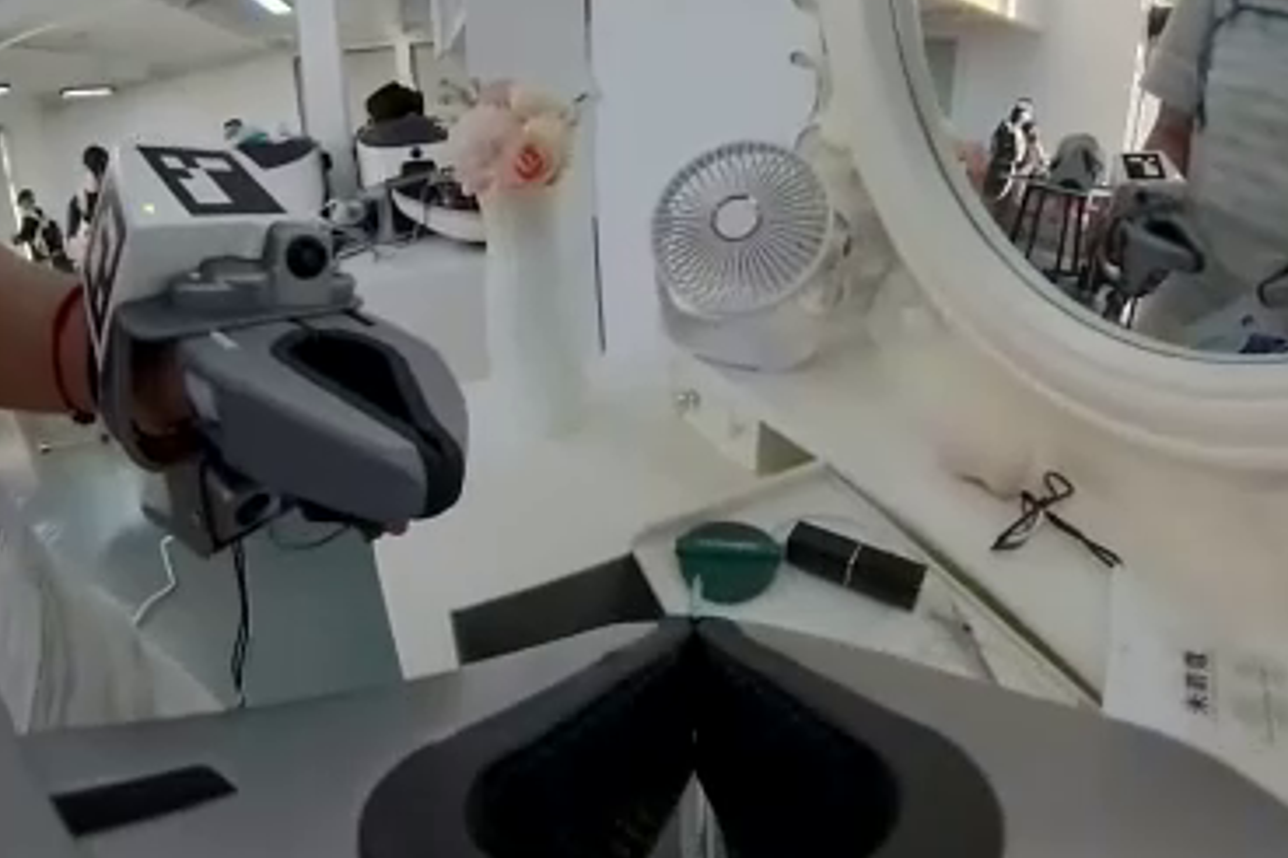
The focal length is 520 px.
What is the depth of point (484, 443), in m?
0.498
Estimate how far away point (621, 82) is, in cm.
91.1
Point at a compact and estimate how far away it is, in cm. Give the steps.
Location: (726, 562)
Opposite edges: (677, 565), (778, 565)
Apparent size = 778 - 677 = 101 px
Physical size ≈ 5.3 cm
Distance = focal length * physical size / apparent size = 520 * 5.3 / 101 = 27.3 cm
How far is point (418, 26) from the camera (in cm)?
306.9
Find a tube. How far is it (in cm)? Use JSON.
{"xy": [852, 569], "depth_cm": 25.4}
